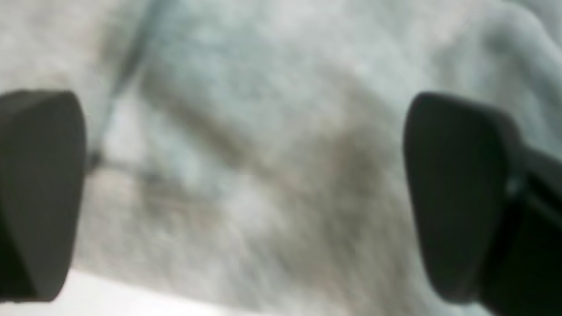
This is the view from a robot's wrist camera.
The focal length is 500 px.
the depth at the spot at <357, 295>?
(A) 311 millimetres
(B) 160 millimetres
B
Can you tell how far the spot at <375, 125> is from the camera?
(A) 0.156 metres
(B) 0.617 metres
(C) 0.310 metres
A
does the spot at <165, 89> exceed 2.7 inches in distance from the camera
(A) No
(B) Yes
B
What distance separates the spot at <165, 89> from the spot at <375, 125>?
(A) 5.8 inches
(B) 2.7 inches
B
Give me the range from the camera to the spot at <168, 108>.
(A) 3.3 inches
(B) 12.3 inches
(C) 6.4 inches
C
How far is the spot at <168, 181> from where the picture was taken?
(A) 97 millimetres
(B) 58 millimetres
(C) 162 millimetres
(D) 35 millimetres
C
